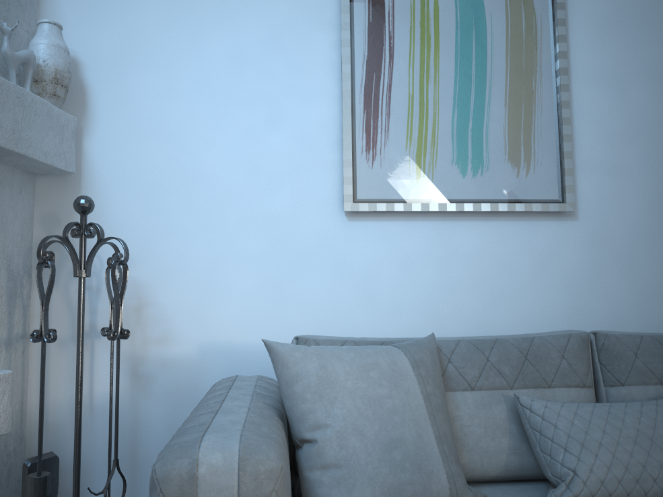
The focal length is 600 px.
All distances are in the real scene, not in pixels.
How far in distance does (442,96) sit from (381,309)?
0.92m

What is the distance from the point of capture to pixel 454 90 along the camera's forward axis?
8.18ft

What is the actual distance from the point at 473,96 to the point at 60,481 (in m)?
2.23

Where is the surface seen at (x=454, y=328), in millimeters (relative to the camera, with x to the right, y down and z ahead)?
(499, 328, 2438)

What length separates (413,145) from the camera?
2457 millimetres

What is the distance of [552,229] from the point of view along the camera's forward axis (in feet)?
8.24

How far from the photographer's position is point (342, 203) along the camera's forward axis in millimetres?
2443

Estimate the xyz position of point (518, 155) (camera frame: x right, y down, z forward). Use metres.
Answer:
(0.78, -0.39, 2.49)

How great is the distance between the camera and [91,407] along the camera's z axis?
229 centimetres

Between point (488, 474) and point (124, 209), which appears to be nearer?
point (488, 474)

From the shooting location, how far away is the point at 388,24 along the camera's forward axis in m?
2.49

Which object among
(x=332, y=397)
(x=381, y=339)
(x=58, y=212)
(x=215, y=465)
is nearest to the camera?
(x=215, y=465)

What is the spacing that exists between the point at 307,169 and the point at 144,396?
1102 mm

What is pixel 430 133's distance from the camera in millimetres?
2467

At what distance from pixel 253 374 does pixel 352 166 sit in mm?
921

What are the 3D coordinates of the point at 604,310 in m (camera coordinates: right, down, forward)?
(1.14, 0.26, 2.50)

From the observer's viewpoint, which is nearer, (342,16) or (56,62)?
(56,62)

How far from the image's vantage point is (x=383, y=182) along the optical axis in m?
2.43

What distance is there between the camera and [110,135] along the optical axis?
2385 mm

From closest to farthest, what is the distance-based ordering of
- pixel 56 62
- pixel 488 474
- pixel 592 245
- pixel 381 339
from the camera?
pixel 488 474 → pixel 381 339 → pixel 56 62 → pixel 592 245

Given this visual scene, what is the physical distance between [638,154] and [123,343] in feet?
7.47

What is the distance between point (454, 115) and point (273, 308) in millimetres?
1088
